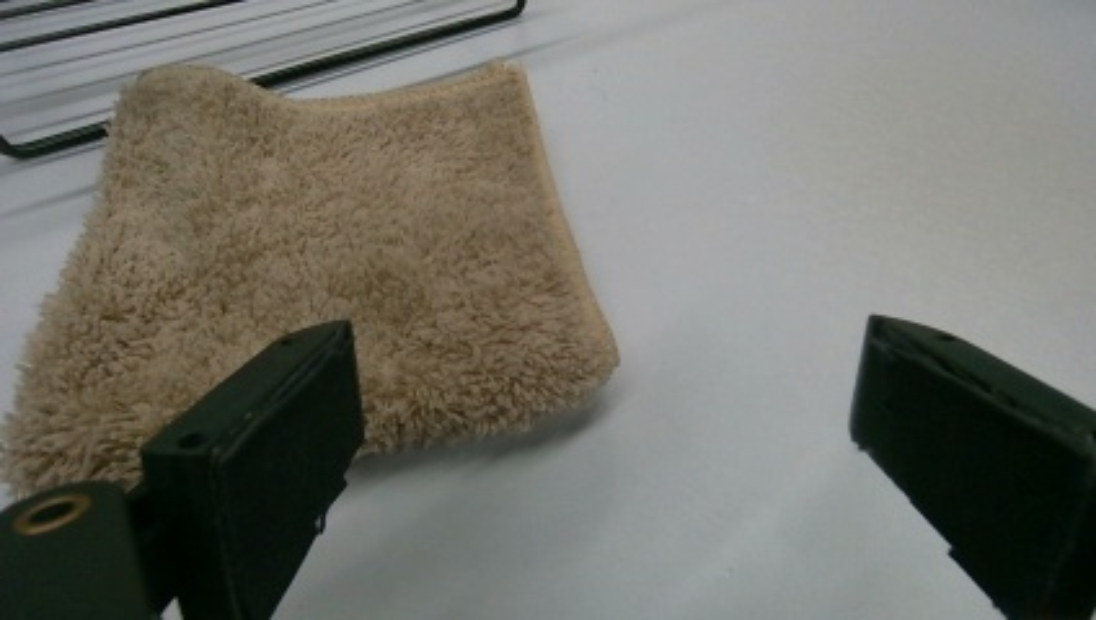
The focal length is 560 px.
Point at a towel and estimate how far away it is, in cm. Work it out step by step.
Pixel: (334, 259)
Opposite edges: (57, 287), (567, 222)
Size in pixels = √((567 − 57)² + (287 − 222)²) = 514 px
Real size ≈ 12.0 cm
Depth = focal length × real size ÷ size in pixels = 560 × 12.0 ÷ 514 = 13.1 cm
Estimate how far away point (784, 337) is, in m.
0.162
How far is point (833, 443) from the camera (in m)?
0.144
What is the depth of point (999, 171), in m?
0.218
